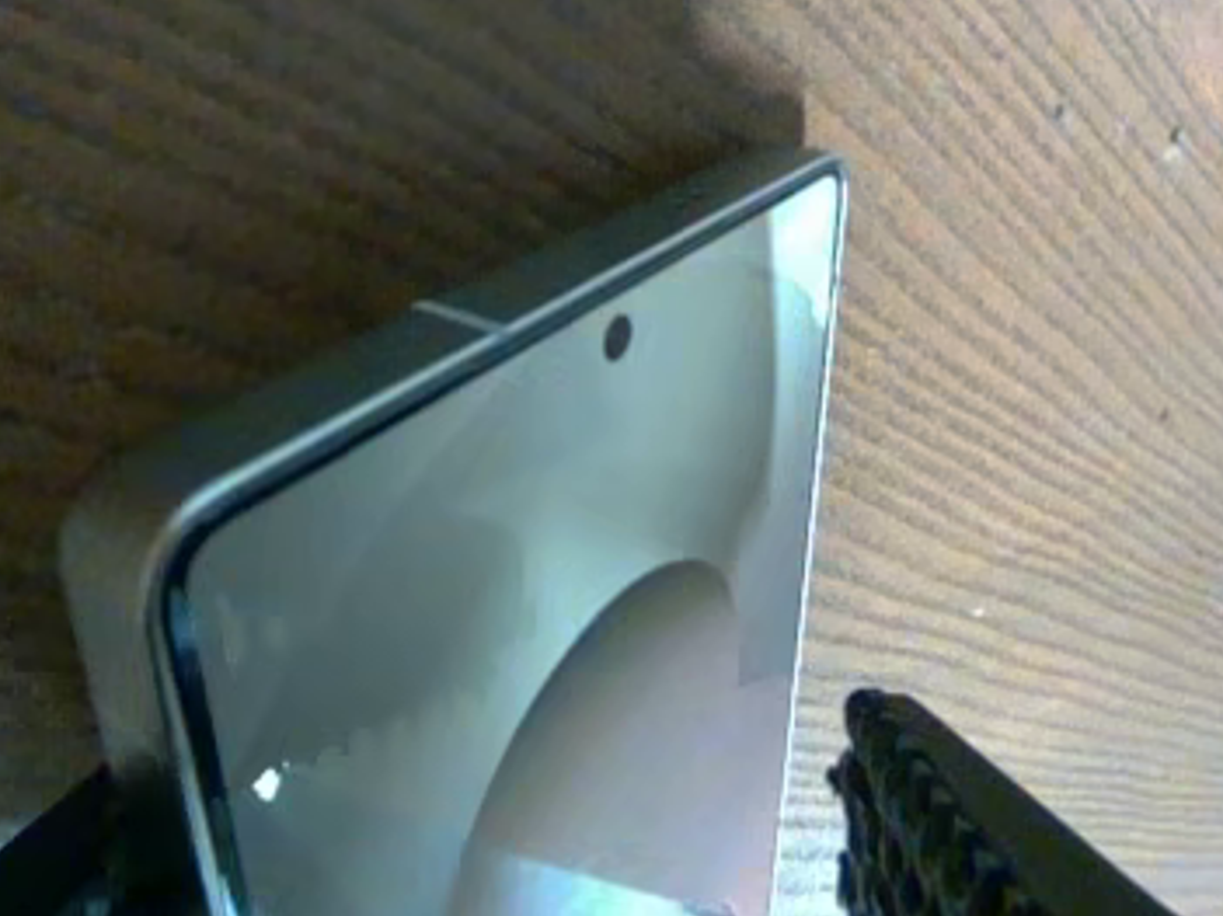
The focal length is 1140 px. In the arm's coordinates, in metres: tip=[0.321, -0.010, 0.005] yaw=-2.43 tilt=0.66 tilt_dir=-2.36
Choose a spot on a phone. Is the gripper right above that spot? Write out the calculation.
Phone: pixel (437, 576)
Where the gripper would land: (543, 730)
Error right in the image ≈ -0.011 m
Error up in the image ≈ 0.021 m
Image right, in the arm's axes = (cos(yaw), sin(yaw)) = (cos(-2.43), sin(-2.43)) = (-0.757, -0.653)
Image up, in the arm's axes = (-sin(yaw), cos(yaw)) = (0.653, -0.757)
Move = error right × image right + error up × image up = -0.011 × (-0.757, -0.653) + 0.021 × (0.653, -0.757) = (0.022, -0.009) m
New position = tip + move = (0.321, -0.010) + (0.022, -0.009) = (0.343, -0.019) m
Length of the move = √(0.022² + (-0.009)²) = 0.024 m
Lined up (within 0.02 m)? 0.024 ≥ 0.02, so no
